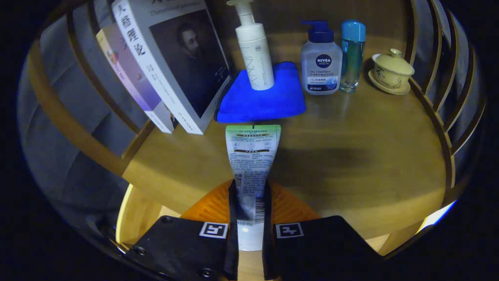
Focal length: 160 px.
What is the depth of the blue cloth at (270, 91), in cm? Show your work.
True size ≈ 13.0 cm
Opposite edges: (221, 102), (300, 86)
Size in pixels = sqrt((300 - 221)^2 + (102 - 86)^2) = 81 px
Depth = focal length * true size / size in pixels = 160 * 13.0 / 81 = 25.7 cm
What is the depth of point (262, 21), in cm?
26.1
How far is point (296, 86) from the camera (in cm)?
25.0
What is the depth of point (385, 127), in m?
0.175
